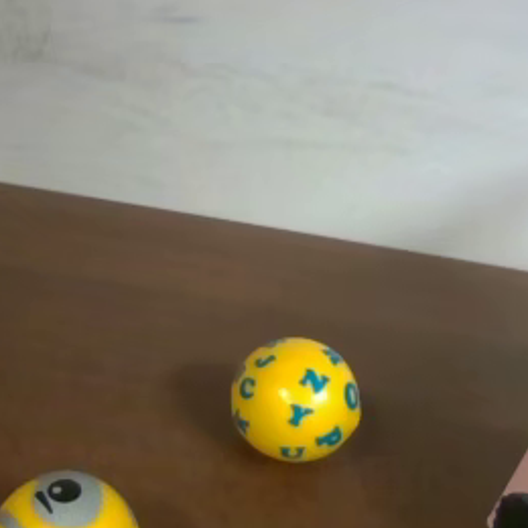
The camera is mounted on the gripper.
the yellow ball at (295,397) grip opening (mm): 63
